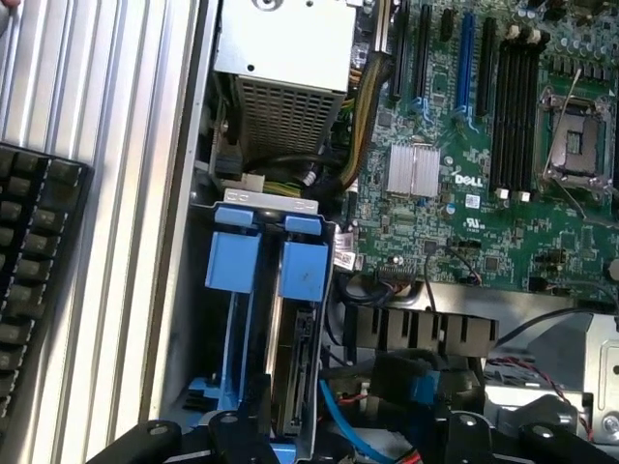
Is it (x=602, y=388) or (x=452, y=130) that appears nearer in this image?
(x=602, y=388)

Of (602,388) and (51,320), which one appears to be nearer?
(602,388)

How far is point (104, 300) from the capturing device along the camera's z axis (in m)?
0.316

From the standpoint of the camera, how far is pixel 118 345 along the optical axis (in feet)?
1.036

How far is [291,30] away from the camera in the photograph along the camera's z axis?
17.5cm

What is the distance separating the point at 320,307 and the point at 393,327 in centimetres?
7.8

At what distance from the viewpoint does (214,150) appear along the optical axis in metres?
0.188

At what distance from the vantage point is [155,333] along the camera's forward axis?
15.6cm

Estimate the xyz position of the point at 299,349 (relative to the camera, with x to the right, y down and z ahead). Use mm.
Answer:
(-5, 53, 179)

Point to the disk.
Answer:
[293, 367]

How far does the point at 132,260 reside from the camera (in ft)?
1.051

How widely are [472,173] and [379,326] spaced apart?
0.575ft

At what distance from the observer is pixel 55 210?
0.944 ft

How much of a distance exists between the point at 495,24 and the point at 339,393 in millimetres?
338

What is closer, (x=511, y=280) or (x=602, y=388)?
(x=602, y=388)

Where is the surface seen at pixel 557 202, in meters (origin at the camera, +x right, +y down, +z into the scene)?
(0.226, -0.031, 0.342)

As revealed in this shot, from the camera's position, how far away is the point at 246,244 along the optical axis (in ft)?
0.574

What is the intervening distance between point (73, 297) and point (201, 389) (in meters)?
0.184
